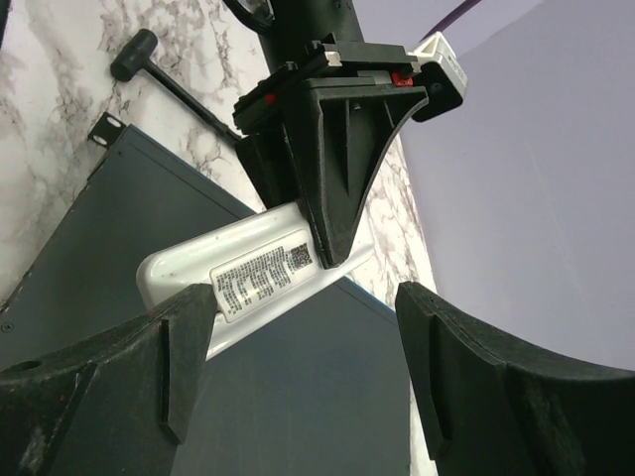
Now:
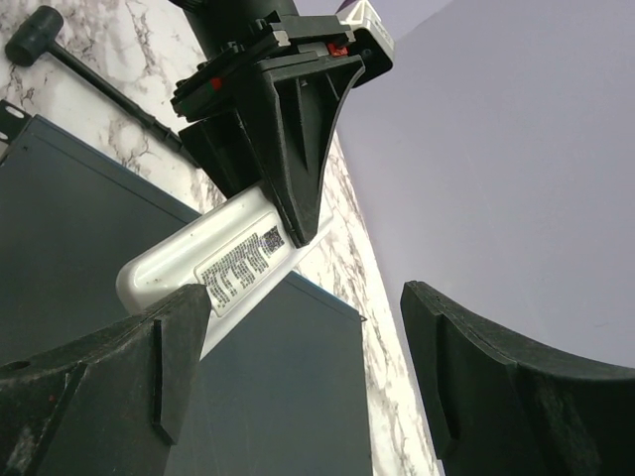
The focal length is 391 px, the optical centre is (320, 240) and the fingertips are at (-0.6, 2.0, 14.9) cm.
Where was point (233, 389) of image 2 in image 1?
[279, 383]
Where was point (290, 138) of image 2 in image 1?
[332, 157]
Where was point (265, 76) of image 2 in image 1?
[312, 94]
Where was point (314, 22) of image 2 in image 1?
[375, 49]
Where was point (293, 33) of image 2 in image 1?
[349, 56]
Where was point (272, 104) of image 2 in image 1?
[315, 121]
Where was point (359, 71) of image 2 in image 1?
[421, 102]
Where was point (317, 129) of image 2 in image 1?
[368, 153]
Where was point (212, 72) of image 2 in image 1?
[268, 89]
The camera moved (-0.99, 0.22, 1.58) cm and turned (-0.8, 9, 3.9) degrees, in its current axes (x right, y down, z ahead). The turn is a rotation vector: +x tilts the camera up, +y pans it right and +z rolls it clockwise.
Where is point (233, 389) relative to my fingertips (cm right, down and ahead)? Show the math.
Same point in image 1: (279, 383)
Lens distortion: small
Without the rotation = (279, 383) rotated by (0.8, -9, -3.9) degrees = (226, 385)
Disparity in x = 226 - 233 = -7 px, too small to triangulate
Depth: about 33.9 cm
Right of the camera = (x - centre x) * depth / focal length = (233 - 320) * 33.9 / 391 = -7.5 cm
Down from the camera = (y - centre y) * depth / focal length = (389 - 240) * 33.9 / 391 = 12.9 cm
From the fingertips = (right, down, depth) - fingertips = (-7.5, 12.9, 33.9) - (-0.6, 2.0, 14.9) = (-6.9, 10.9, 19.0) cm
Between the fingers? no
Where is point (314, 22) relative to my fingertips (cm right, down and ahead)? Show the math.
Same point in image 1: (375, 49)
Lens distortion: small
Without the rotation = (375, 49) rotated by (0.8, -9, -3.9) degrees = (300, 42)
Disparity in y = 42 - 22 = 20 px
Pixels from centre = 42 - 240 = -198 px
Depth = (focal length * move down - pixels from centre * move ahead) / disparity = (391 * 0.22 - (-198) * 1.58) / 20 = (86.02 - (-312.84)) / 20 = 398.86 / 20 = 19.9 cm
Right of the camera = (x - centre x) * depth / focal length = (314 - 320) * 19.9 / 391 = -0.3 cm
Down from the camera = (y - centre y) * depth / focal length = (22 - 240) * 19.9 / 391 = -11.1 cm
From the fingertips = (right, down, depth) - fingertips = (-0.3, -11.1, 19.9) - (-0.6, 2.0, 14.9) = (0.3, -13.1, 5.0) cm
Between the fingers? no
